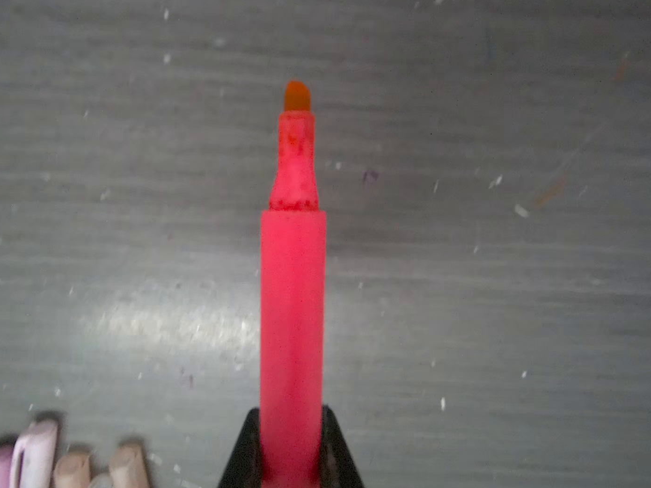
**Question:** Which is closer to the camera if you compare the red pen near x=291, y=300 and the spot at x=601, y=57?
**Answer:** The red pen near x=291, y=300

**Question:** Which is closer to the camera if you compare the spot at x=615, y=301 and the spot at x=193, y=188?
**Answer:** The spot at x=193, y=188

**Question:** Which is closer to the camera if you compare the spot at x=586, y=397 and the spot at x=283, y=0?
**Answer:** The spot at x=283, y=0

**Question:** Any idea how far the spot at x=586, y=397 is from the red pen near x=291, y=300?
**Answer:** 0.193m

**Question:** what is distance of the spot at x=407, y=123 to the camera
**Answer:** 0.133m

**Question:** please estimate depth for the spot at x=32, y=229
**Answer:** 0.126m

